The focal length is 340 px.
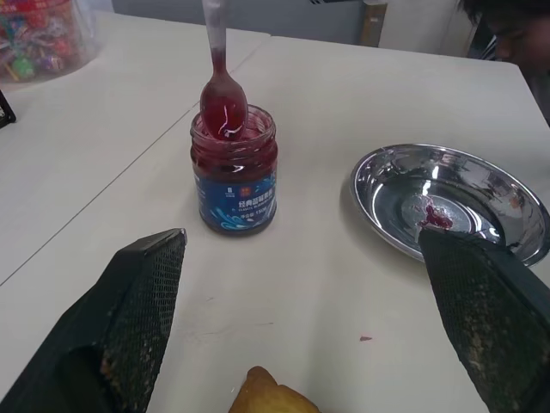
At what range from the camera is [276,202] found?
0.871 feet

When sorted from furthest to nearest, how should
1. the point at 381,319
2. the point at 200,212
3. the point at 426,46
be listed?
the point at 426,46 → the point at 200,212 → the point at 381,319

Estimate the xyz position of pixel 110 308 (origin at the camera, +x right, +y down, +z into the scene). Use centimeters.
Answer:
(-2.9, 1.8, 6.1)

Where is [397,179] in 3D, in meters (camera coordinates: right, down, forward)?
(0.106, -0.026, 0.294)

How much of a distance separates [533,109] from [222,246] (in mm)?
433

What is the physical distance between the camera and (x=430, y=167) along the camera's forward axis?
0.298m

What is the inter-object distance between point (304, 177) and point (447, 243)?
0.225 meters

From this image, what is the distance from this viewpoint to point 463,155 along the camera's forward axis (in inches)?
11.44

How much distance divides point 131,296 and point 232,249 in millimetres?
179

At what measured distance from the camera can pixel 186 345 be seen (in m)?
0.191

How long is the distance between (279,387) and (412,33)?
944 millimetres

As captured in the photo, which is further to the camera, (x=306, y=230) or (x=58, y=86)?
(x=58, y=86)

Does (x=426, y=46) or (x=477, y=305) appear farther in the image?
(x=426, y=46)

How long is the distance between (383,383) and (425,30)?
3.017 feet

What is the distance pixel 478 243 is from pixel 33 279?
25.1 cm

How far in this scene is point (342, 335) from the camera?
0.653 feet

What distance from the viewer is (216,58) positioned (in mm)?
201

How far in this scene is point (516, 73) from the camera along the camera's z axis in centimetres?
51.3

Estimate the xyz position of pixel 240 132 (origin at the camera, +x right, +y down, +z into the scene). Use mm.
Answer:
(-21, -48, 212)

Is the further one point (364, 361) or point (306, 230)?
point (306, 230)

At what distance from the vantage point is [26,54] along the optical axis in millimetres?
428

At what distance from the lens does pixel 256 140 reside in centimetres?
20.3

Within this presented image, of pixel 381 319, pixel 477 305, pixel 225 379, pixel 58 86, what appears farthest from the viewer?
pixel 58 86
